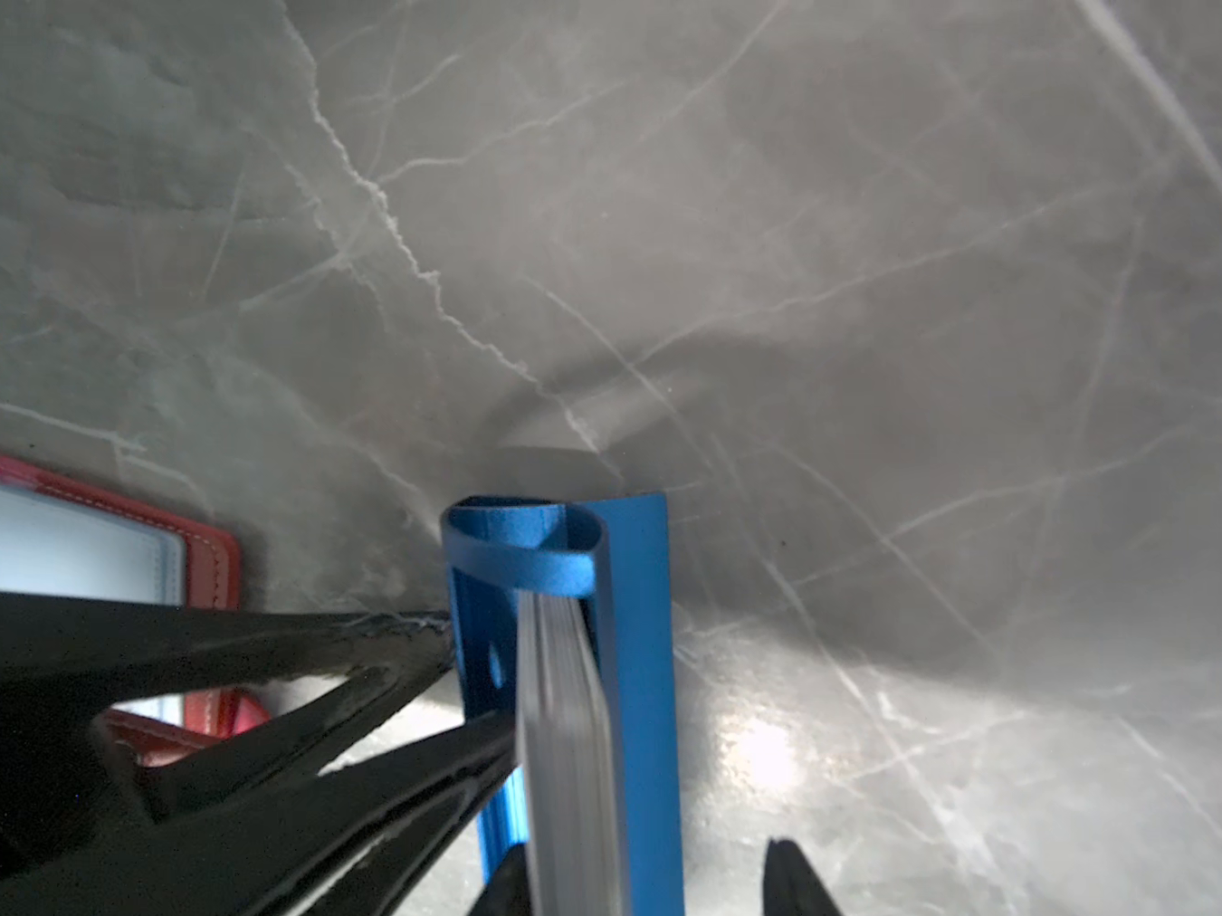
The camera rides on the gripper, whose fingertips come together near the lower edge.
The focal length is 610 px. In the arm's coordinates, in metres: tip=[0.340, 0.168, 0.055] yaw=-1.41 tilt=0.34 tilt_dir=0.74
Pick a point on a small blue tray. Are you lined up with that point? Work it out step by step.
Small blue tray: pixel (639, 658)
Spot straight below the gripper: (639, 877)
Gap right in the image ≈ -0.007 m
Gap up in the image ≈ 0.019 m
Image right, in the arm's axes = (cos(yaw), sin(yaw)) = (cos(-1.41), sin(-1.41)) = (0.160, -0.987)
Image up, in the arm's axes = (-sin(yaw), cos(yaw)) = (0.987, 0.160)
Move = gap right * image right + gap up * image up = -0.007 * (0.160, -0.987) + 0.019 * (0.987, 0.160) = (0.018, 0.010) m
Goal = tip + move = (0.340, 0.168) + (0.018, 0.010) = (0.358, 0.178) m
Distance to move = sqrt(0.018^2 + 0.010^2) = 0.021 m
Lined up (within 0.02 m)? 0.021 >= 0.02, so no
